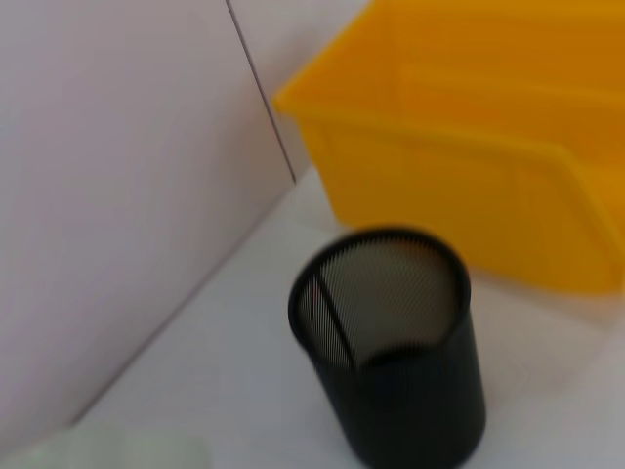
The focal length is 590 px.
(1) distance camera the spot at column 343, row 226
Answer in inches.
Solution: Estimated at 18.1 in.
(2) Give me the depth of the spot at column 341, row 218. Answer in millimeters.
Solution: Approximately 442 mm.
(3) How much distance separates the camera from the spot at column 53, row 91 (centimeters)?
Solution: It's about 33.3 cm away.
